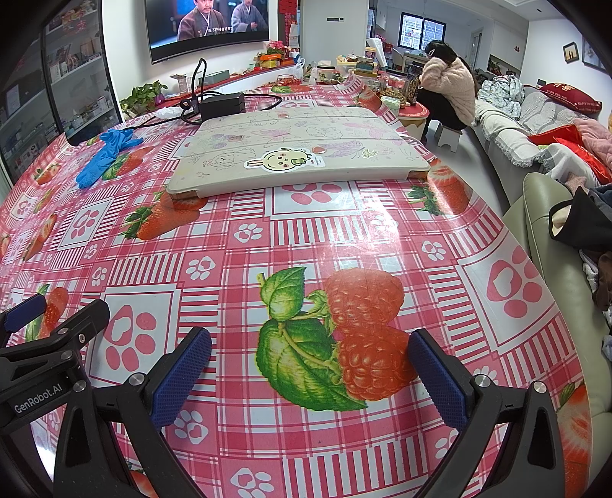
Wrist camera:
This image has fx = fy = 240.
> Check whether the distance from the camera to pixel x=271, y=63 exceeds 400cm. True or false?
false
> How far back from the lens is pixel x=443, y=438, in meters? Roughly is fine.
0.08
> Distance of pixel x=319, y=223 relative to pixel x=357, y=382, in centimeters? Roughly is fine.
10
